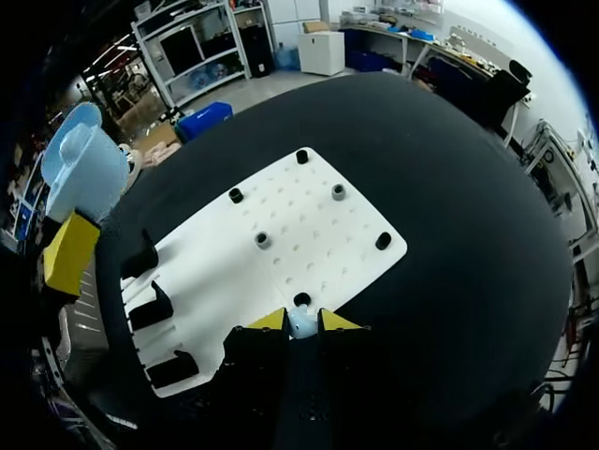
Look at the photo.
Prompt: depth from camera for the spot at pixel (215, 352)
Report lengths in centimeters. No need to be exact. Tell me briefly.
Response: Somewhere near 13cm.

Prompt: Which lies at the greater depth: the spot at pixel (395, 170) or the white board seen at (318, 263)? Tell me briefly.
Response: The spot at pixel (395, 170) is further.

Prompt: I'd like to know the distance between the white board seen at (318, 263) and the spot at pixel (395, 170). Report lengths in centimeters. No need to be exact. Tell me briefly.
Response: approx 14cm

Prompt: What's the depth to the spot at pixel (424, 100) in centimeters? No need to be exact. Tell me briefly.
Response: Approximately 27cm.

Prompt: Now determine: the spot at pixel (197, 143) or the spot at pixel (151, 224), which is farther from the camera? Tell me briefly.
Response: The spot at pixel (197, 143) is the farther one.

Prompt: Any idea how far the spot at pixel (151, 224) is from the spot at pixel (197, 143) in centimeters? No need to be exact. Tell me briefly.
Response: They're about 15cm apart.

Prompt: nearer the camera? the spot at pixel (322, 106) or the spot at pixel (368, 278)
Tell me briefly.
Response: The nearer one is the spot at pixel (368, 278).

